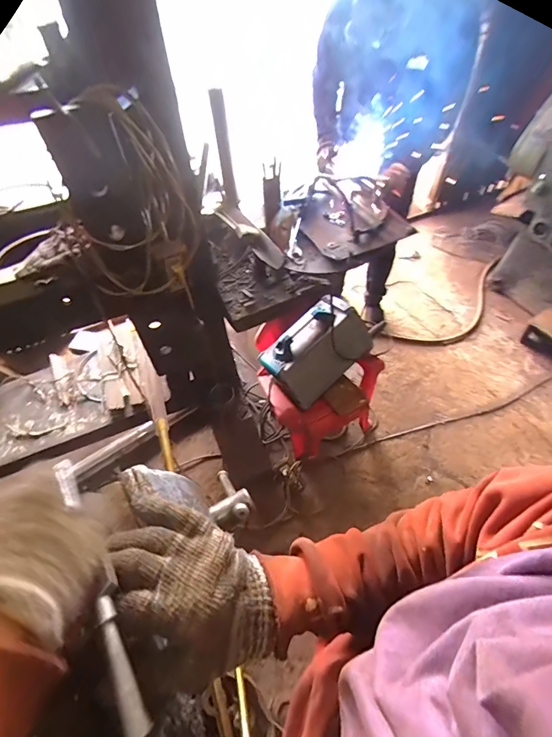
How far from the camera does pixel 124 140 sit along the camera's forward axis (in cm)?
64.6

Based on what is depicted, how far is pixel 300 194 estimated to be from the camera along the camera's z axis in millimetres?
1105

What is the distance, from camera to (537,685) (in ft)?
0.459

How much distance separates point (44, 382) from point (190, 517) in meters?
1.154

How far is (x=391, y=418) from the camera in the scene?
156.7 cm

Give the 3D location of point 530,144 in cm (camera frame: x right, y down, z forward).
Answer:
(93.9, -82.4, 140.5)

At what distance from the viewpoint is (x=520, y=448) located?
4.731 feet

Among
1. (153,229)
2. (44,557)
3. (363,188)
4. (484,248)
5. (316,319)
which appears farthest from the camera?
(484,248)

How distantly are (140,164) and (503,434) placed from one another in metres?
1.502

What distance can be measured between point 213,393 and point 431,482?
0.864 m

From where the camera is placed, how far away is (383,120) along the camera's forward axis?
103.0cm

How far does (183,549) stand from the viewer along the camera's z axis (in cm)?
32.6

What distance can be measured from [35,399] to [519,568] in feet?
4.466

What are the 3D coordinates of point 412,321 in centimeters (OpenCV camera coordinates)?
(67.0, -22.8, 186.6)

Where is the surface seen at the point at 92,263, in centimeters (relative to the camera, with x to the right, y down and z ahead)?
(-37.8, -21.6, 78.7)

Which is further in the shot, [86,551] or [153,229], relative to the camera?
[153,229]

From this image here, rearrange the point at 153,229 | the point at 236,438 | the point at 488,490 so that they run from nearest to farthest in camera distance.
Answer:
1. the point at 488,490
2. the point at 153,229
3. the point at 236,438

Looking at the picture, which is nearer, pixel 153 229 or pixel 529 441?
pixel 153 229

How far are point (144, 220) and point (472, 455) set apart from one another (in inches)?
54.40

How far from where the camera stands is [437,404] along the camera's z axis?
5.223 feet

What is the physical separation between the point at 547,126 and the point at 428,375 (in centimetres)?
97.0

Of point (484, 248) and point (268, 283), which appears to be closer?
point (268, 283)

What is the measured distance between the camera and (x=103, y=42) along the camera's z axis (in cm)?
59.2
